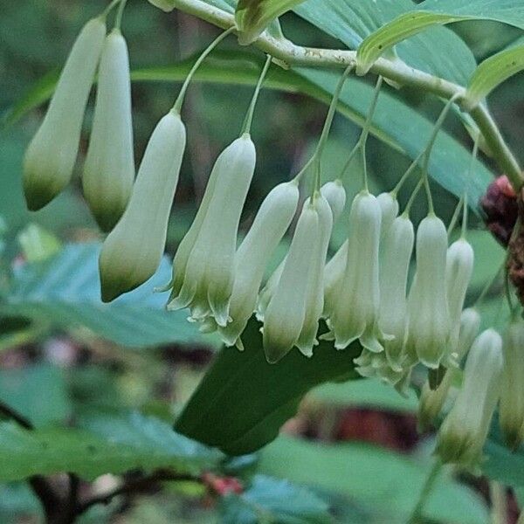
Operator: What is the true length of the drooping flower bell at pixel (111, 137), not its size in pixels in centimeters? Reply in plain English.
Robot: The longest visible dimension of the drooping flower bell at pixel (111, 137) is 1.8 cm.
Operator: Who is nearer to the camera, the drooping flower bell at pixel (111, 137) or the green leaf at pixel (351, 108)? Reply in plain English.
Robot: Between the drooping flower bell at pixel (111, 137) and the green leaf at pixel (351, 108), the lens is nearest to the drooping flower bell.
Operator: What distance separates the green stem at pixel (196, 67) from the green leaf at pixel (351, 108) in centimeters? Reply in plain English.
Robot: The segment joining the green stem at pixel (196, 67) and the green leaf at pixel (351, 108) has a length of 4.2 cm.
